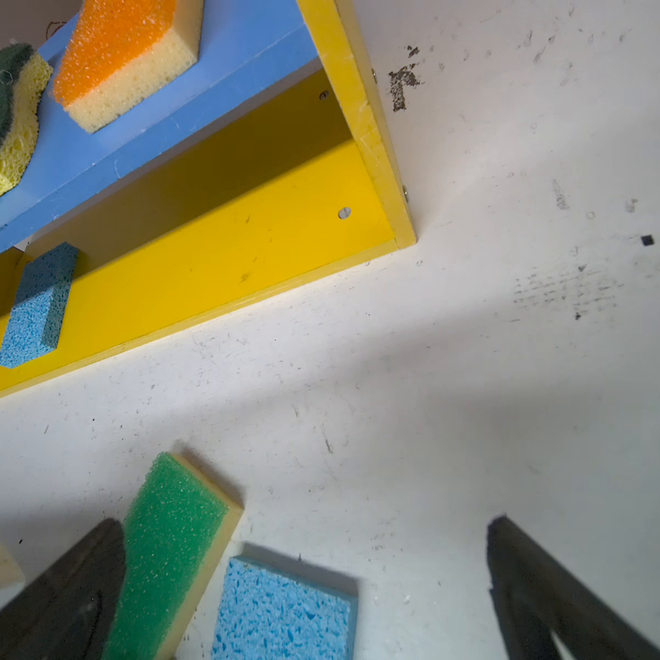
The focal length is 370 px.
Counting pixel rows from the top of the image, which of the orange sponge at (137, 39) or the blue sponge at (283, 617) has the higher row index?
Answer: the blue sponge
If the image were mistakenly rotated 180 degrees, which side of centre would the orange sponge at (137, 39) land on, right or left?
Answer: right
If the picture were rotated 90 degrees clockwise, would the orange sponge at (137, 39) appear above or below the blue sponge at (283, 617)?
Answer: above
